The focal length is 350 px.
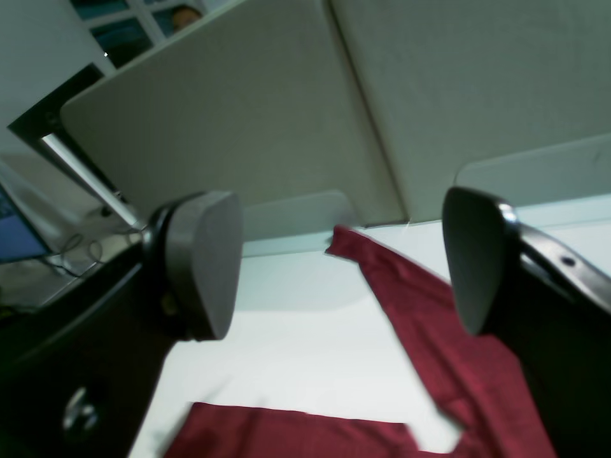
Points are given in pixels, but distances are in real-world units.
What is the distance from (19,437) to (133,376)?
0.022m

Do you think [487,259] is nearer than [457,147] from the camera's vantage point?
Yes

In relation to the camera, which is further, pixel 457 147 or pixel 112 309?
pixel 457 147

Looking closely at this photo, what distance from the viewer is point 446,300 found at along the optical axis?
1.577ft

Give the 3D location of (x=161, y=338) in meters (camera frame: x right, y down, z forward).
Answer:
(-0.033, 0.025, 0.083)

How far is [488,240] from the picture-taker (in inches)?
3.13

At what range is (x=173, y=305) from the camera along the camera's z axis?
0.084 m

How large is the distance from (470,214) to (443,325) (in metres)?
0.409

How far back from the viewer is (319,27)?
498mm

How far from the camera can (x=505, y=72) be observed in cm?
45.2

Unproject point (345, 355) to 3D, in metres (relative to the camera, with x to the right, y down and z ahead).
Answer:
(0.056, 0.177, 0.481)

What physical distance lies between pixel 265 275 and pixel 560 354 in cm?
63.5

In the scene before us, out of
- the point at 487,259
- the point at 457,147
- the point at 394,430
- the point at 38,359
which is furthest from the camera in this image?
the point at 457,147

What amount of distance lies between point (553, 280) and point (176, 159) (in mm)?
760

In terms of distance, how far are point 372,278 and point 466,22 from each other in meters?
0.388

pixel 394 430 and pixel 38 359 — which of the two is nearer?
pixel 38 359

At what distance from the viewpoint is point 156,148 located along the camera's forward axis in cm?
74.1

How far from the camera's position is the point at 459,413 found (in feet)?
1.146

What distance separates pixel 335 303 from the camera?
56.8 cm

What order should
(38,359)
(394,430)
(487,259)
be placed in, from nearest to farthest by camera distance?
1. (38,359)
2. (487,259)
3. (394,430)

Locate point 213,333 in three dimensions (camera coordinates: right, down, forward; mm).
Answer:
(-23, 26, 89)

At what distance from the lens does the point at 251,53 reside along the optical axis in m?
0.554

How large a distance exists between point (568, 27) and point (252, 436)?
0.631 m
